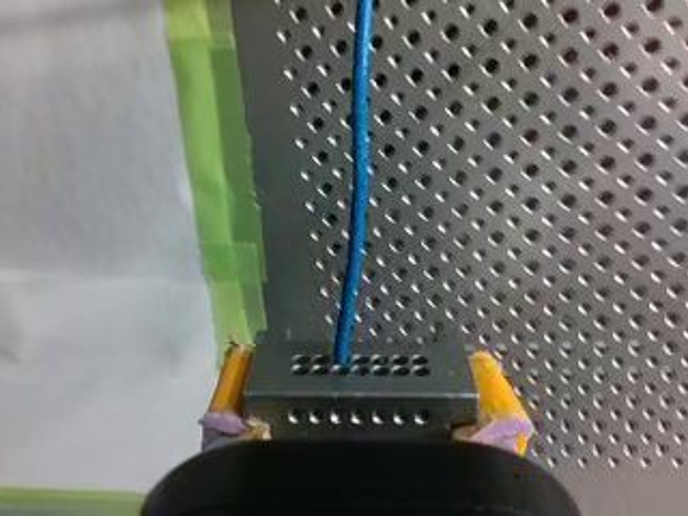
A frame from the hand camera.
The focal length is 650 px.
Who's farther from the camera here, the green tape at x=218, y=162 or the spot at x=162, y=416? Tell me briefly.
It would be the spot at x=162, y=416.
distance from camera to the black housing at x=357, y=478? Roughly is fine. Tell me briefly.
Depth: 3 in.
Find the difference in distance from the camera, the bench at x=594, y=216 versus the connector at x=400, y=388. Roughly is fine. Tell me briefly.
Looks like 10 in.
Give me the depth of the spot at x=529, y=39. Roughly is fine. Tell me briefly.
It's 13 in away.
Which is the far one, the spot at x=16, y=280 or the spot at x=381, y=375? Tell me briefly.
That's the spot at x=16, y=280.
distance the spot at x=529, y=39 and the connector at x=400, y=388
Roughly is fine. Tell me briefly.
Roughly 11 in in a straight line.
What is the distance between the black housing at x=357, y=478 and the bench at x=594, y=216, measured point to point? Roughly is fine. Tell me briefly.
approx 13 in
